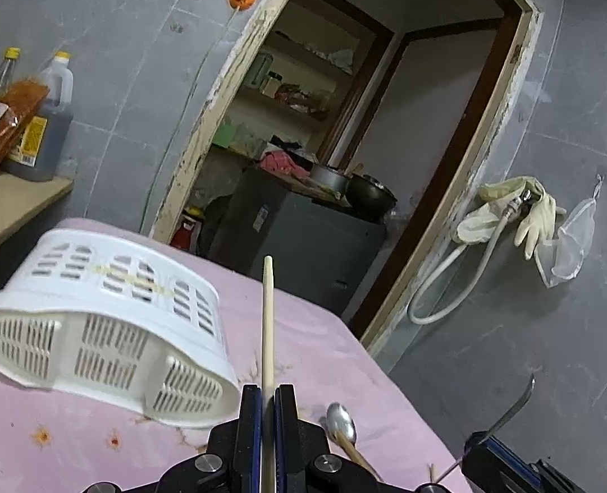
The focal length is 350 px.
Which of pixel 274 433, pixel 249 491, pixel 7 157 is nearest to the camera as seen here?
pixel 249 491

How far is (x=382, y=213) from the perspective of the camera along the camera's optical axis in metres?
1.393

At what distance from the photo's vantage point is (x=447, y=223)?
96.9cm

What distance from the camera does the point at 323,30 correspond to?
1.881 m

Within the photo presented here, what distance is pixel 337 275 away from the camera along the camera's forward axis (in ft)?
4.506

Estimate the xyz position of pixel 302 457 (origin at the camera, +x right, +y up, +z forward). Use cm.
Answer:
(0.1, -5.2, 7.4)

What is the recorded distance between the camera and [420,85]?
156.0 centimetres

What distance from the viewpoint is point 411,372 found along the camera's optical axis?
3.317 ft

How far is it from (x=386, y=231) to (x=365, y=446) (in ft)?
3.897

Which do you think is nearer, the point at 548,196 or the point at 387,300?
the point at 548,196

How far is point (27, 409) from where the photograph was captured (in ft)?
0.474

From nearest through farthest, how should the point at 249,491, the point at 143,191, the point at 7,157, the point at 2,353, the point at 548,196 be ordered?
the point at 249,491
the point at 2,353
the point at 7,157
the point at 143,191
the point at 548,196

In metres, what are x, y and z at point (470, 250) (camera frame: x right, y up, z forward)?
(0.515, 0.004, 0.980)

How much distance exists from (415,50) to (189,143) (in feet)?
5.395

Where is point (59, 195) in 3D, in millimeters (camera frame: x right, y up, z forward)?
(-447, 117, 526)

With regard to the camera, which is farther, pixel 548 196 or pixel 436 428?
pixel 436 428

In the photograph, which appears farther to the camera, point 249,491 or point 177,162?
point 177,162

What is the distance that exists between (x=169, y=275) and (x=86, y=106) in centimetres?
53.8

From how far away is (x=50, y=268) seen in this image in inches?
7.43

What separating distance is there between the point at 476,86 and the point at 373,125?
0.888m

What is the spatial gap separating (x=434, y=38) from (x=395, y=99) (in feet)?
1.519

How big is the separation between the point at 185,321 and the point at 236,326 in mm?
157

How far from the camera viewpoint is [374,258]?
142.9 cm
